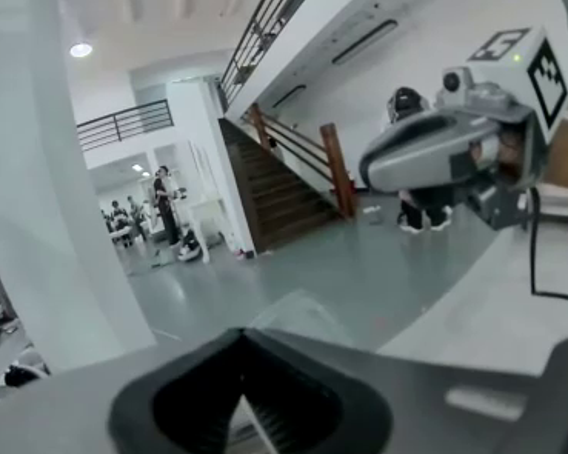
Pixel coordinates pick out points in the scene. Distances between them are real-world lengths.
How far is point <254, 168> from point <322, 93>? Roughly is fine.
=> approximately 1.9 m
Which is nearest the camera out of point <322, 93> and point <327, 140>?
=> point <327, 140>
Find the distance between the white pillar at pixel <45, 163> and the camera. Roughly is fine.
=> approximately 0.3 m
Give me the depth of the staircase at pixel <274, 170>. Roughly is fine.
=> approximately 3.7 m
Distance of point <254, 168> from the lens? Roughly is fine.
=> approximately 3.6 m
What's the distance from my viewpoint to point <168, 57>? Roughly is fine.
=> approximately 3.8 m
Depth of point <53, 236> from the viewer? Roughly is fine.
=> approximately 0.3 m
is point <179, 299> closer than 1 m to the camera
=> no
